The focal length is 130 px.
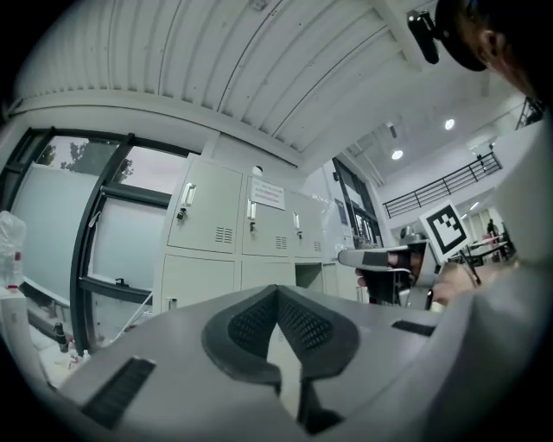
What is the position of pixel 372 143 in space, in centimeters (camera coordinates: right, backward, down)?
(371.9, -387.8, -289.7)

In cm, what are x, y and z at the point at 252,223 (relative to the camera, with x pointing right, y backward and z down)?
(-10.1, -58.3, 1.6)

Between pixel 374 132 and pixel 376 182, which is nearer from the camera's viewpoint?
pixel 374 132

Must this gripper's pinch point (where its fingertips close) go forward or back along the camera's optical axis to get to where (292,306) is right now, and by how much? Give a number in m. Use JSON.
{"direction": "back", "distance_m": 0.026}

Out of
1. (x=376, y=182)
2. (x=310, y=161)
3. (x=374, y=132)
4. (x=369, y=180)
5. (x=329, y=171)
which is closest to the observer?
(x=310, y=161)

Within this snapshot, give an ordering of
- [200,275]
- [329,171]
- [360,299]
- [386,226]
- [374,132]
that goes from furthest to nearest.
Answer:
[386,226], [374,132], [329,171], [360,299], [200,275]

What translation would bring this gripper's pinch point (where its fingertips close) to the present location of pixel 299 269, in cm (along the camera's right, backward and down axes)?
(19.1, -91.2, 35.9)

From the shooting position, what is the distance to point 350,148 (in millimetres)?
3982

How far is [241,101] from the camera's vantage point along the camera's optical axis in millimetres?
1101

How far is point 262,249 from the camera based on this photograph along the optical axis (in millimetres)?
598

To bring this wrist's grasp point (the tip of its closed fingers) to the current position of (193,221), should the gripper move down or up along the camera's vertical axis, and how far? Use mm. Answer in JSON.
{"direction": "up", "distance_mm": 46}

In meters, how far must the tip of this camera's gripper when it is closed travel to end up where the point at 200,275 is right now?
0.446

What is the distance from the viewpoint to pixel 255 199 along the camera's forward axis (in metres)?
0.670

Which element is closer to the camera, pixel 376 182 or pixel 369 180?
pixel 369 180

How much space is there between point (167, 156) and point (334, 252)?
2007 mm

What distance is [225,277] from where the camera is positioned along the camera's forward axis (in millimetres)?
468

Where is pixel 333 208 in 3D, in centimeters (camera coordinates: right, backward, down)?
(57.8, -123.7, -11.1)

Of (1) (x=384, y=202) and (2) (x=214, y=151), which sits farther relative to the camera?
(1) (x=384, y=202)

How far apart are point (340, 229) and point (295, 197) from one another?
64.9 centimetres

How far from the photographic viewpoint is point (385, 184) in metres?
5.215

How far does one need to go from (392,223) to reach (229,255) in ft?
23.038

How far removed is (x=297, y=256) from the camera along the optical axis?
2.297ft

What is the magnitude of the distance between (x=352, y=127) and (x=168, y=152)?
2.085 meters

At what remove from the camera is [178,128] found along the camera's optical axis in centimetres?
102.7

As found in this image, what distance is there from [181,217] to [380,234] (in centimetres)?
616.9

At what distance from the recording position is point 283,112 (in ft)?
4.083

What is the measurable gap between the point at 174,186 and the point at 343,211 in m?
2.519
